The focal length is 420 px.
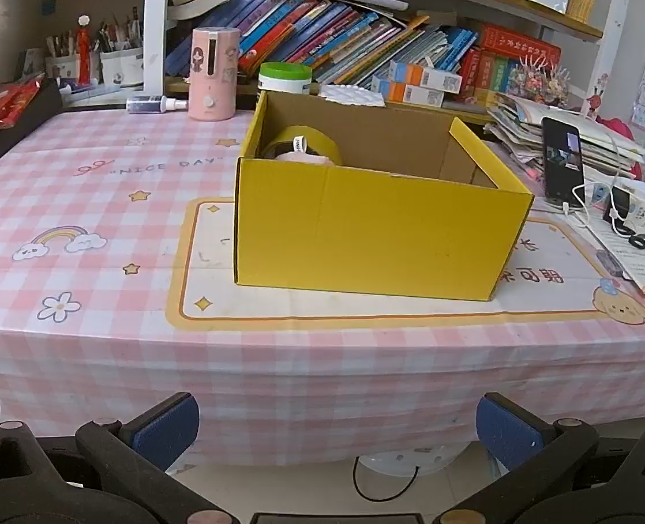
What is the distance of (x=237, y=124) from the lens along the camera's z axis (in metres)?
0.69

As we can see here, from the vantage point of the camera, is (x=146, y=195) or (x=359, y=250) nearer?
(x=359, y=250)

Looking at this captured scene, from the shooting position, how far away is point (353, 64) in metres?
0.81

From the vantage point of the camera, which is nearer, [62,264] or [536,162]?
[62,264]

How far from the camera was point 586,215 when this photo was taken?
586 millimetres

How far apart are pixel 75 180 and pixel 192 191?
0.542 ft

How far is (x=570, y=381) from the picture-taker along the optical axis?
0.39 metres

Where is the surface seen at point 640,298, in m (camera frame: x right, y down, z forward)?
(0.402, 0.038, 0.437)

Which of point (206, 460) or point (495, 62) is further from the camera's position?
point (495, 62)

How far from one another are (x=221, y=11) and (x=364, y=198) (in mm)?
645

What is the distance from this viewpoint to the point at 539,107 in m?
0.69

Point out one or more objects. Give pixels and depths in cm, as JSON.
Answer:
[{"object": "pink checked table", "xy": [63, 234], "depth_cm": 38.5}, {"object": "open yellow cardboard box", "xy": [380, 234], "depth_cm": 32.6}, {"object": "small spray bottle", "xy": [155, 104], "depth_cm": 69.6}, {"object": "pink cylinder", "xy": [214, 74], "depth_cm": 64.2}, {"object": "phone", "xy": [562, 162], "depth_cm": 60.7}, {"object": "green-lidded tub", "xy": [283, 79], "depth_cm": 65.8}]

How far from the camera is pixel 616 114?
1104 millimetres

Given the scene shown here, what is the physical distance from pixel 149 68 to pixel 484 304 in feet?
2.25

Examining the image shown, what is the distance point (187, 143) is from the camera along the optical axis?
1.960 ft

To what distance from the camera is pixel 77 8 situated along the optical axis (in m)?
0.80

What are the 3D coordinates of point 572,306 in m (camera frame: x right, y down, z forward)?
(0.265, 0.043, 0.402)

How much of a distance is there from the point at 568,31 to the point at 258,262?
0.92 meters
